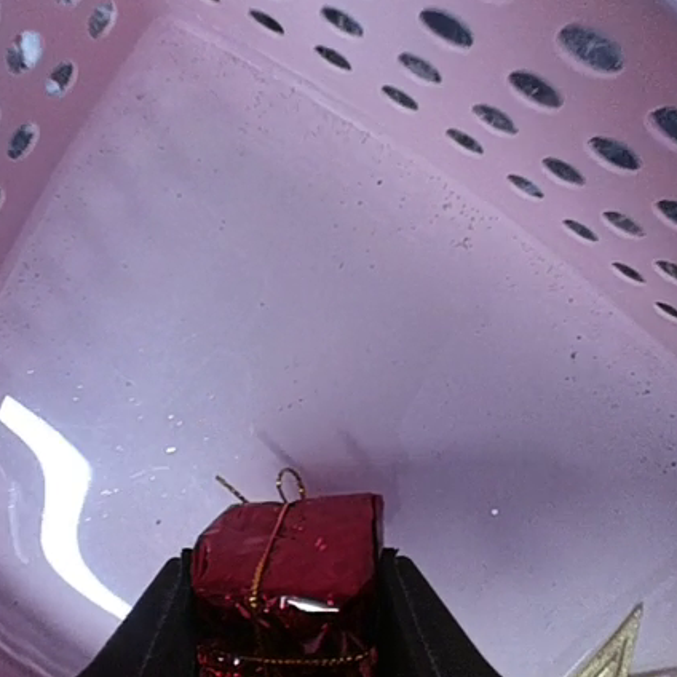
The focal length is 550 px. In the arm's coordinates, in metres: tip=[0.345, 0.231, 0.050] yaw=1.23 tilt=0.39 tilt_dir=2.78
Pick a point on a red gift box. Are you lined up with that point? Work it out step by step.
Red gift box: pixel (286, 567)
Spot straight below the gripper: (289, 581)
Error right in the image: about 0.000 m
Error up in the image: about 0.009 m
Image right, in the arm's axes = (cos(yaw), sin(yaw)) = (cos(1.23), sin(1.23)) = (0.334, 0.942)
Image up, in the arm's axes = (-sin(yaw), cos(yaw)) = (-0.942, 0.334)
Move = error right * image right + error up * image up = 0.000 * (0.334, 0.942) + 0.009 * (-0.942, 0.334) = (-0.008, 0.003) m
Target = tip + move = (0.345, 0.231) + (-0.008, 0.003) = (0.337, 0.234) m
Distance to move = sqrt((-0.008)^2 + 0.003^2) = 0.009 m
Lined up (within 0.02 m)? 0.009 < 0.02, so yes
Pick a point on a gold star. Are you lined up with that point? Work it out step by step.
Gold star: pixel (621, 658)
Spot straight below the gripper: (289, 581)
Error right in the image: about 0.108 m
Error up in the image: about -0.067 m
Image right, in the arm's axes = (cos(yaw), sin(yaw)) = (cos(1.23), sin(1.23)) = (0.334, 0.942)
Image up, in the arm's axes = (-sin(yaw), cos(yaw)) = (-0.942, 0.334)
Move = error right * image right + error up * image up = 0.108 * (0.334, 0.942) + (-0.067) * (-0.942, 0.334) = (0.099, 0.079) m
Target = tip + move = (0.345, 0.231) + (0.099, 0.079) = (0.444, 0.310) m
Distance to move = sqrt(0.099^2 + 0.079^2) = 0.127 m
Lined up (within 0.02 m)? 0.127 >= 0.02, so no
